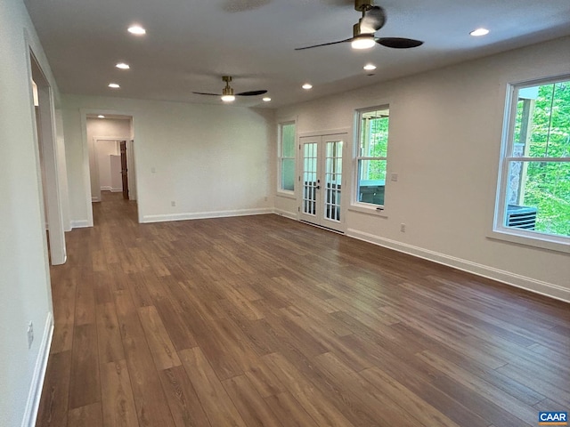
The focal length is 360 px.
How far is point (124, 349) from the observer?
2.72 metres

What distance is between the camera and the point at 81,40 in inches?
147

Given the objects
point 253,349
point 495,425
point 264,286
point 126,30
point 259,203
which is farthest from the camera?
point 259,203

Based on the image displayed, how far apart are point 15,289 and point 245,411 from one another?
1391mm

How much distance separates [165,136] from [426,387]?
7.10 m

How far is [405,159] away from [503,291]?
7.63ft

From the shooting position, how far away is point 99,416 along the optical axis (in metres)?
2.01

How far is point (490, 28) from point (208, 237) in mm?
5056

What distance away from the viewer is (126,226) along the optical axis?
7.41 metres

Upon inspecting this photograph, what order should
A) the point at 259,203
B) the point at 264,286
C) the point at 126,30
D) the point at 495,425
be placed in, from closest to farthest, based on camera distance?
the point at 495,425 → the point at 126,30 → the point at 264,286 → the point at 259,203

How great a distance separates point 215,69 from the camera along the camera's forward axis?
4902 mm

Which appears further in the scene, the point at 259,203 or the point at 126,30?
the point at 259,203

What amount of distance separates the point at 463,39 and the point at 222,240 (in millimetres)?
4504

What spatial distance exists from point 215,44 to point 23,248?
9.12ft

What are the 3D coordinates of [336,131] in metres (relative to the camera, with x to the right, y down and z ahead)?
(0.97, -1.56, 6.80)

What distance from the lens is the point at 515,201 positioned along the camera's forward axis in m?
4.22

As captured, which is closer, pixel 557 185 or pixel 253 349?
pixel 253 349

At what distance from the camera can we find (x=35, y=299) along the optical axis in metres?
2.38

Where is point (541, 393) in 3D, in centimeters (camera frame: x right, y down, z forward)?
(160, 113, 224)

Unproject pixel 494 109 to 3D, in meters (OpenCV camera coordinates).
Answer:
(2.46, -1.22, 4.20)

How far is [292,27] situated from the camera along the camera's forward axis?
3.33 metres

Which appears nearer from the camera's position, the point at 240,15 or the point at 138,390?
the point at 138,390

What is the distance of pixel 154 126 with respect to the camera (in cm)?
767
